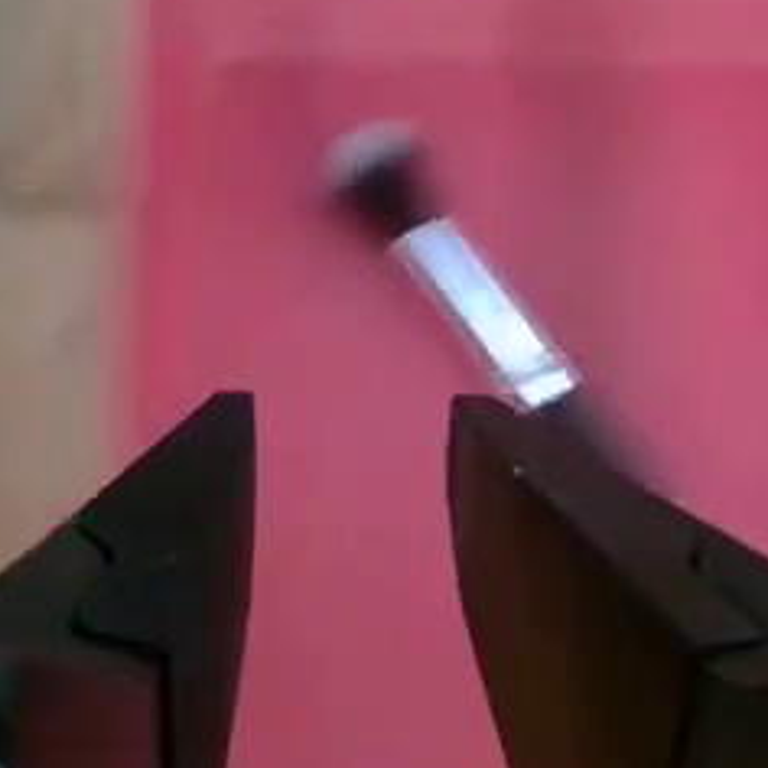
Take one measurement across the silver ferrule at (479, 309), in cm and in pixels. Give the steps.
Physical size ≈ 4.7 cm
Opposite edges: (414, 230), (553, 398)
Size in pixels = √((553 - 414)² + (398 - 230)²) = 218 px
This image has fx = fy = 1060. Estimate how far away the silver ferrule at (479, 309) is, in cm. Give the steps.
Distance from the camera = focal length · physical size / size in pixels = 1060 · 4.7 / 218 = 22.9 cm
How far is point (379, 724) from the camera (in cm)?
22.1
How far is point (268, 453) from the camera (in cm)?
23.3
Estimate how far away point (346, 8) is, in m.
0.237
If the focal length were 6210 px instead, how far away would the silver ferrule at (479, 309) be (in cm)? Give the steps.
Distance from the camera = focal length · physical size / size in pixels = 6210 · 4.7 / 218 = 133.9 cm
